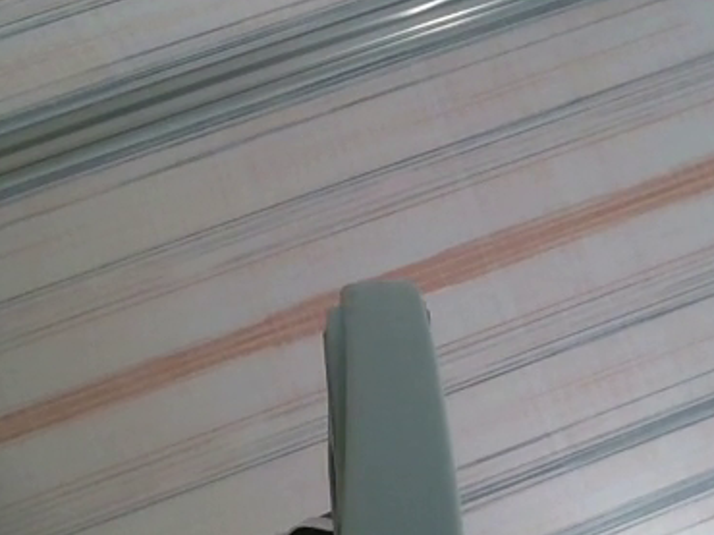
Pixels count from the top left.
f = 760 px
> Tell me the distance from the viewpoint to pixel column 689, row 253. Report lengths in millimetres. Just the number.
775
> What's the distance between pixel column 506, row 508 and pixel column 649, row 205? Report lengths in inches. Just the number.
13.7
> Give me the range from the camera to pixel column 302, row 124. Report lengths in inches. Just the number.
31.2
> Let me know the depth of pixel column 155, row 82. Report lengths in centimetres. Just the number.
76.3
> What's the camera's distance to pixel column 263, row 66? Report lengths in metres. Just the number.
0.779
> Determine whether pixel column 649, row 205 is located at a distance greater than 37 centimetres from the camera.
yes
